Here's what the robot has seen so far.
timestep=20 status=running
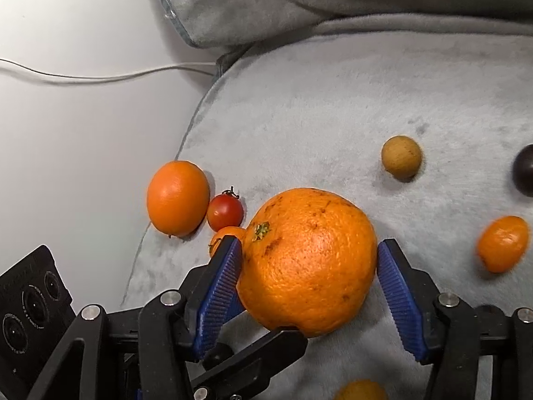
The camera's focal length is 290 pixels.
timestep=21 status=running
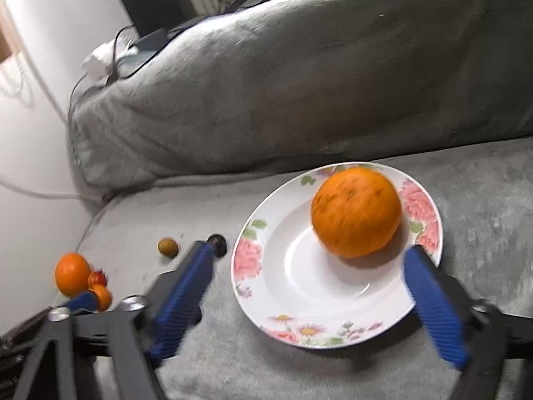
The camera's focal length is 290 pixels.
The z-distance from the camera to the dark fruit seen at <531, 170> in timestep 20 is 0.105 meters.
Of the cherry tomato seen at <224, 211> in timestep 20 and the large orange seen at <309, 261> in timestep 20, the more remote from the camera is the cherry tomato.
